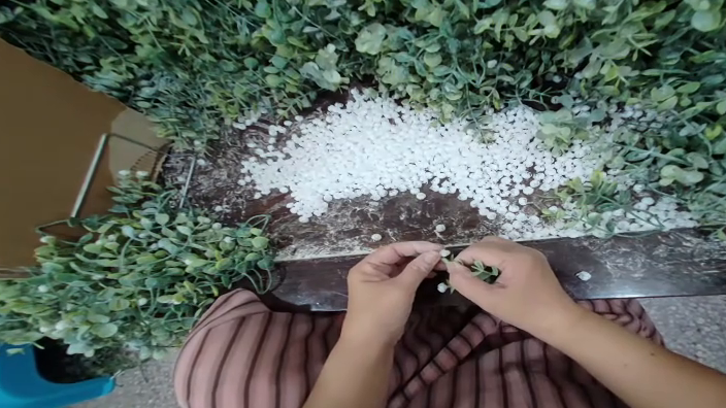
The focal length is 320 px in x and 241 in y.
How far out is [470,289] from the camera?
0.724ft

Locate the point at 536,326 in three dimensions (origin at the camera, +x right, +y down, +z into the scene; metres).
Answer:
(0.121, 0.114, 0.200)

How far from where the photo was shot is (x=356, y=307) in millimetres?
246

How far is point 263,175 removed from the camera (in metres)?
0.433

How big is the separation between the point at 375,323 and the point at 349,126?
0.293 m

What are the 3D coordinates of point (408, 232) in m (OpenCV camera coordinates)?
(0.048, 0.039, 0.329)

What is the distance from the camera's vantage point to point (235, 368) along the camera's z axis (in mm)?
277

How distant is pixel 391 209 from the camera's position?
346 millimetres

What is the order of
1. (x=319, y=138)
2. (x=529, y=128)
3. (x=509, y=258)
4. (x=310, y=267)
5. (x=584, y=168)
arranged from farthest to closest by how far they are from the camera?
(x=319, y=138) → (x=310, y=267) → (x=529, y=128) → (x=584, y=168) → (x=509, y=258)

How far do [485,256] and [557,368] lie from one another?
18.7 centimetres

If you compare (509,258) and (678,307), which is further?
(678,307)

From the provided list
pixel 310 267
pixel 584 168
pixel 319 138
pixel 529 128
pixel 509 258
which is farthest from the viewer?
pixel 319 138

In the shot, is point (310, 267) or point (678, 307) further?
point (678, 307)

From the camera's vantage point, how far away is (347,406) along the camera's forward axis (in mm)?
210

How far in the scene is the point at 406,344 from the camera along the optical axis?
14.65 inches

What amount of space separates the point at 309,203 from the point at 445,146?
0.566 feet

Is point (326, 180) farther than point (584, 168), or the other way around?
point (326, 180)

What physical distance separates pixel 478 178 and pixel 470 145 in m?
0.048

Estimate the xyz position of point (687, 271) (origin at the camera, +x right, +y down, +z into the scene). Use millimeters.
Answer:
(259, 70, 209)

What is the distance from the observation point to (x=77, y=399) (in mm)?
965

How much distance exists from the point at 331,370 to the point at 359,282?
0.275 ft

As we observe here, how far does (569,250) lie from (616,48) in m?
0.201

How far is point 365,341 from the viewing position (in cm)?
22.8
